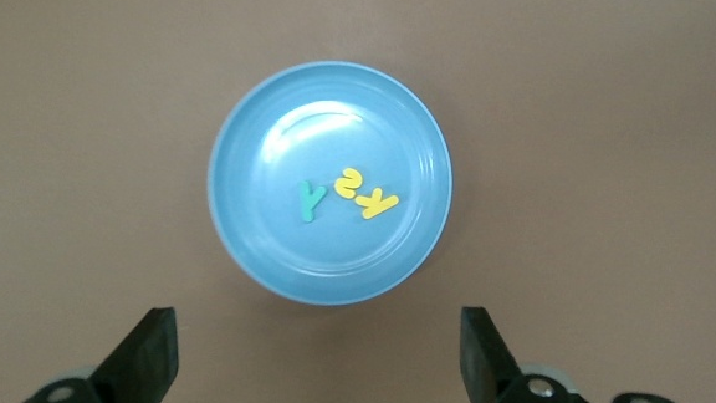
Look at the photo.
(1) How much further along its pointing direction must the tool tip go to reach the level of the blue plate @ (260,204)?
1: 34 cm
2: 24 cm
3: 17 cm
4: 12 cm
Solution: 2: 24 cm
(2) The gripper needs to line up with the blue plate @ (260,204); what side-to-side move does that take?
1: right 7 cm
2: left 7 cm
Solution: 2: left 7 cm
